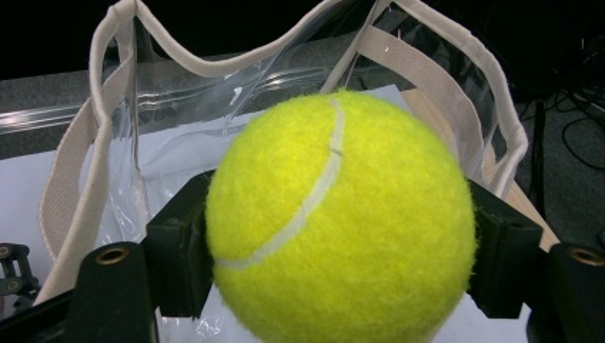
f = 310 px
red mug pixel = not in the image
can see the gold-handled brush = no
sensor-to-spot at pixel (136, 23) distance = 182 mm
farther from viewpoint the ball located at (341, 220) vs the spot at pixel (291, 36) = the spot at pixel (291, 36)
